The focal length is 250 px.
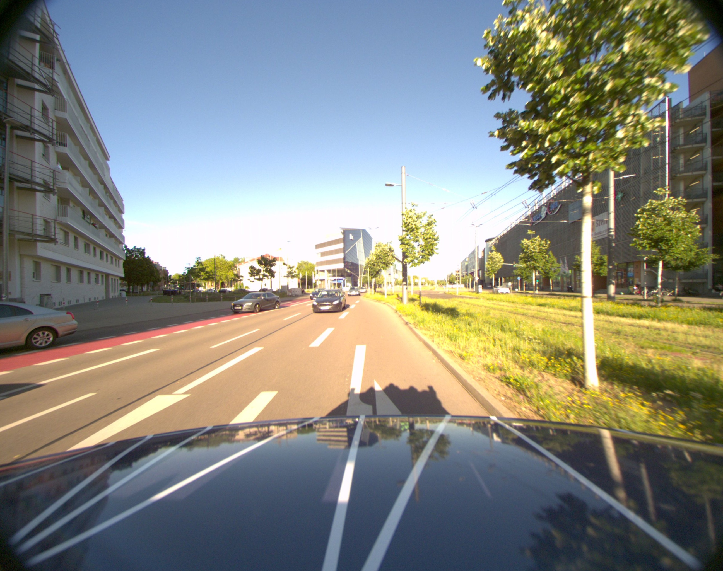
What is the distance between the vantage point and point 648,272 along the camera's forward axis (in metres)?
34.4

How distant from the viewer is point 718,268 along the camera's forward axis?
98.4 ft

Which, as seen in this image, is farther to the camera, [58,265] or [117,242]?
[117,242]

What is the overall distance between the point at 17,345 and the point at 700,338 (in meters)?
20.0

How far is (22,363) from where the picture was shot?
650cm

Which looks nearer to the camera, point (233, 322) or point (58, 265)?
point (233, 322)

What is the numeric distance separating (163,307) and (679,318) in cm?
3272

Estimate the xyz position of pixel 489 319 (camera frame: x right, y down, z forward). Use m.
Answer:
(5.83, 1.42, 11.70)

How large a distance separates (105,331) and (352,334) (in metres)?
11.8

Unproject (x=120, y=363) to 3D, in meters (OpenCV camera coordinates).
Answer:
(-5.87, 1.82, 6.15)

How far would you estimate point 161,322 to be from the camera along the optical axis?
46.5 feet

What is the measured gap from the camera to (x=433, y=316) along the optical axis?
11.9 meters

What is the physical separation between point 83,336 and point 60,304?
18.0 m

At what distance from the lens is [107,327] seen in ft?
41.5

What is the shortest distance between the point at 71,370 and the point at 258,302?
1196 cm

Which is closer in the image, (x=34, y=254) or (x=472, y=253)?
(x=34, y=254)

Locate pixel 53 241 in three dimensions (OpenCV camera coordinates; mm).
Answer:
(-20420, -3065, 16741)

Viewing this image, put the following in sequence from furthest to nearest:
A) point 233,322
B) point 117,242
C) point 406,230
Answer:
point 117,242 → point 406,230 → point 233,322

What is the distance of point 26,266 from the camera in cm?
1644

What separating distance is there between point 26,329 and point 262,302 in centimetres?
1102

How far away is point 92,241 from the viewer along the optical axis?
90.5 ft

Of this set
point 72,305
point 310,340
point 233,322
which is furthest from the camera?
point 72,305

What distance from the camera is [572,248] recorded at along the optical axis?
50816 mm
